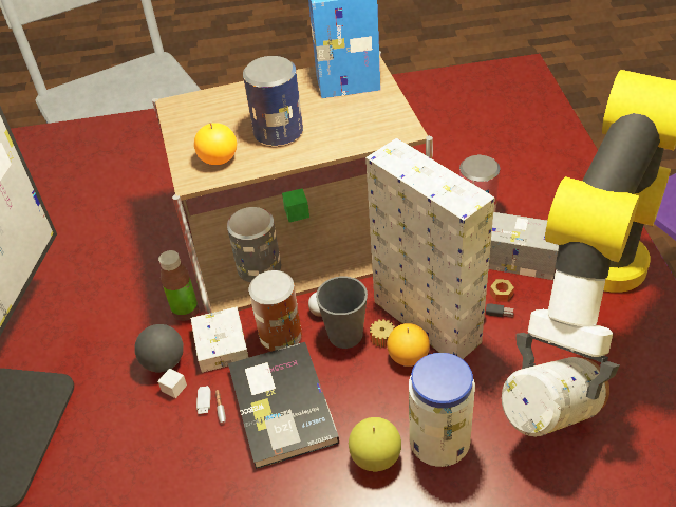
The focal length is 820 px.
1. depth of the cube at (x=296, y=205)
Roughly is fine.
1421 millimeters
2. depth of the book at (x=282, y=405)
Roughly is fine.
1166 millimeters
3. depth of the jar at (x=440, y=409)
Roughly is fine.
1003 millimeters
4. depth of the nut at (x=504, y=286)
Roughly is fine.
1306 millimeters
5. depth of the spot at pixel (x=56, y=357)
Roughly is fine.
1280 millimeters
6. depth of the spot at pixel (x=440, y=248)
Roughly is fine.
1075 millimeters
